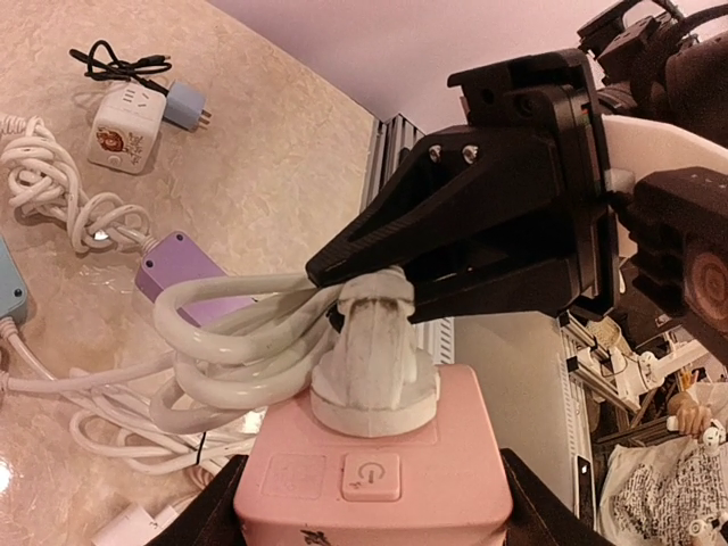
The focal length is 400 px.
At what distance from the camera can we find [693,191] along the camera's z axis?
0.07 metres

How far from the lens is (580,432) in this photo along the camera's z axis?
26.80 inches

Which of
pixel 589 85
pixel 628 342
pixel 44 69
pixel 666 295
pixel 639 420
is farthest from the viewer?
pixel 639 420

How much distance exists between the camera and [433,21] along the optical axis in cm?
57.9

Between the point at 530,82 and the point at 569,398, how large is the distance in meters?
0.75

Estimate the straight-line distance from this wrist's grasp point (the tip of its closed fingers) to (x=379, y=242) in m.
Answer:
0.06

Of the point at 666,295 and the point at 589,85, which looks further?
the point at 589,85

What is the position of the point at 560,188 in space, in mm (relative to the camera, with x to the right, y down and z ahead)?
(56, -25, 105)

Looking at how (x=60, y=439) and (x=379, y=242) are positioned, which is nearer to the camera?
(x=379, y=242)

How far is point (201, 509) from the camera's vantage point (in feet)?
0.22

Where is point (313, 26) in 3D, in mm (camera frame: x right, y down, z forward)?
(-88, -418, 590)

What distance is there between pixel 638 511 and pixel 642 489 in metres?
0.06

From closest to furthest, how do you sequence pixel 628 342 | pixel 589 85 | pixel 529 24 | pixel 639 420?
pixel 589 85
pixel 529 24
pixel 628 342
pixel 639 420

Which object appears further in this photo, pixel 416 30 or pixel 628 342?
pixel 628 342

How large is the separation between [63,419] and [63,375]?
0.03 m

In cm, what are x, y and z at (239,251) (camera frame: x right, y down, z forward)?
(-11.8, -2.1, 36.6)

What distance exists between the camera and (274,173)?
44.4 centimetres

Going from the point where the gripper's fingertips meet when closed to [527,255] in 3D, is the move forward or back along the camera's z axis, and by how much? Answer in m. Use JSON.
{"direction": "forward", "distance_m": 0.028}

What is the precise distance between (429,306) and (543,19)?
686 millimetres

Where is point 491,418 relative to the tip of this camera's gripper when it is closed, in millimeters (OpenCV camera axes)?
(171, 145, 412)

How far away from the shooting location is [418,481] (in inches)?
3.03

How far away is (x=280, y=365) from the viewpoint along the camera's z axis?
0.334ft

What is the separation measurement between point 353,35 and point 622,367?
100.0cm

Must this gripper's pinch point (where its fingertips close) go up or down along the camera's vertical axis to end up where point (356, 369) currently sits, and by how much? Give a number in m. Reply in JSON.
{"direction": "up", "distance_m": 0.029}

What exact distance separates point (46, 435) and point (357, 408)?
9.50 inches

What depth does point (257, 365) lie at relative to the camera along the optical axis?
0.10m

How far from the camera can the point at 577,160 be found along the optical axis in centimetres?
10.5
